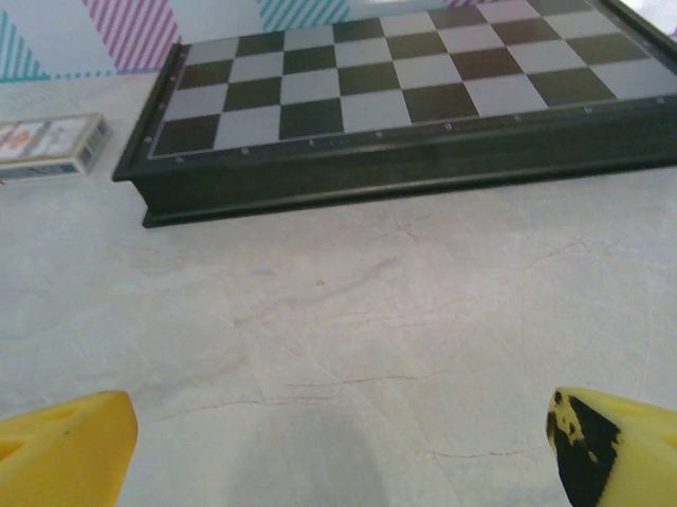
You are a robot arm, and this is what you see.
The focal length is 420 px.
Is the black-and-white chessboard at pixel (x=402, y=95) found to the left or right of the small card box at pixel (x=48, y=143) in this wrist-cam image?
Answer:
Right.
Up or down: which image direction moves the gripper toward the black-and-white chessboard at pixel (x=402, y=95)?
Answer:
Up.
